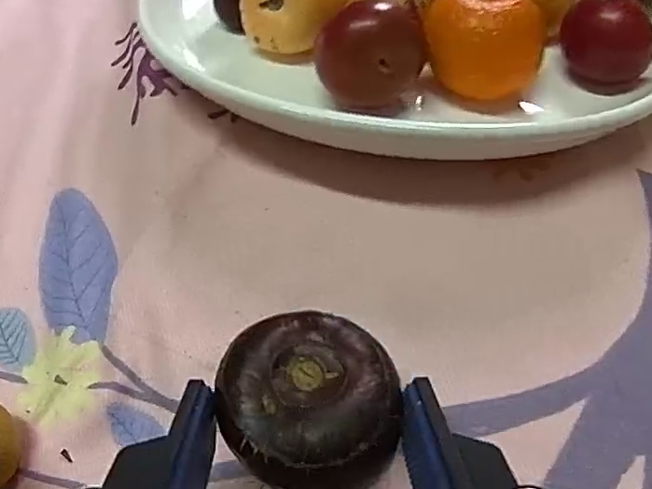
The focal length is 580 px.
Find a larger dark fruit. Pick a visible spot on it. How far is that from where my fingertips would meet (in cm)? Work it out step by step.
Where the fingertips would meet: pixel (317, 408), depth ~ 12.9 cm
Larger dark fruit: pixel (307, 388), depth ~ 11.7 cm
Ahead = object depth - fingertip depth = 11.7 - 12.9 = -1.2 cm
Right of the fingertips ~ -0.2 cm
Down from the fingertips ~ -0.8 cm
Distance = sqrt(ahead**2 + right**2 + down**2) = sqrt((-1.2)**2 + (-0.2)**2 + (-0.8)**2) = 1.5 cm
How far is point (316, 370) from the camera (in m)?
0.120
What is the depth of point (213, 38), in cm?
24.6
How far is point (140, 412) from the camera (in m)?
0.149
